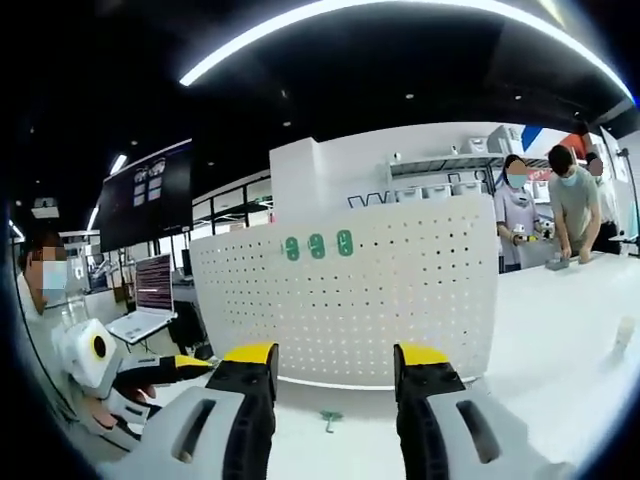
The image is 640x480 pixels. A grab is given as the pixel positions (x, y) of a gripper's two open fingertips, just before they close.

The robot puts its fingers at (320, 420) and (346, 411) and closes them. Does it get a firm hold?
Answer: Yes

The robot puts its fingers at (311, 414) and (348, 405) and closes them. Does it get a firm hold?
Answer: No

